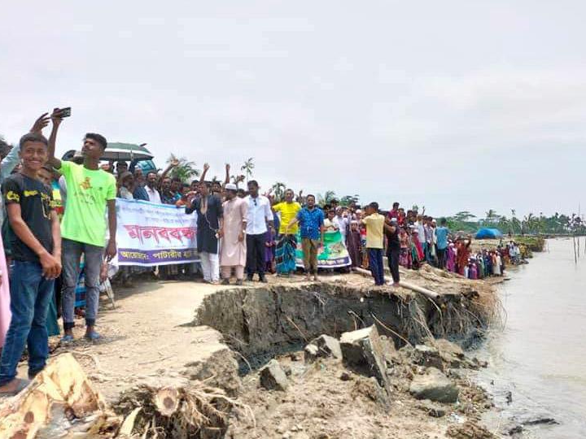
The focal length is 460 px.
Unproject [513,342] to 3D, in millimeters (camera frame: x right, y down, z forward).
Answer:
(5238, 2936, 10973)

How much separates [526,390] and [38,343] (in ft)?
24.5

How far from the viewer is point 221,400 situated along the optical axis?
3355 millimetres

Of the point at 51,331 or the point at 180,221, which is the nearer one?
the point at 51,331

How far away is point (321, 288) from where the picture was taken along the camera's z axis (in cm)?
871

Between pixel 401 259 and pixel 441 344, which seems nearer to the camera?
pixel 441 344

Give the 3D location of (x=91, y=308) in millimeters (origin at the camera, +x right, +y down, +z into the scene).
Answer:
(-1883, 834, 4327)

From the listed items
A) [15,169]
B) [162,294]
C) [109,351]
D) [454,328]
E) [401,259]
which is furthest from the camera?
[401,259]

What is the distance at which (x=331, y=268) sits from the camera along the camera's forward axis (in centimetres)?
1083

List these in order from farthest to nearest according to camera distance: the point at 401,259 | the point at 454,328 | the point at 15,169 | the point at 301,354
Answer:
the point at 401,259, the point at 454,328, the point at 301,354, the point at 15,169

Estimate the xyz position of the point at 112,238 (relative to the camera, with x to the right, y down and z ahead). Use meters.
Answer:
(-1.71, 0.18, 4.40)

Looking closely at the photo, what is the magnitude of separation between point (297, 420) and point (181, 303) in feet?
7.33

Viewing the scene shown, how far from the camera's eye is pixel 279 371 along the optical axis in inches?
214

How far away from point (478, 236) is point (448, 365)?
4690 cm

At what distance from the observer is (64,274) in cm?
415

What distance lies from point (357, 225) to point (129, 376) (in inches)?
364

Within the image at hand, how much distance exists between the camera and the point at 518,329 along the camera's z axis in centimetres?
1240

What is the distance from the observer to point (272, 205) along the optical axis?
11.2 meters

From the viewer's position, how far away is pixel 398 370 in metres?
7.24

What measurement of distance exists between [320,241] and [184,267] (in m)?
2.89

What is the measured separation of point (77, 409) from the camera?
224cm

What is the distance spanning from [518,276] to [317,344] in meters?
23.4
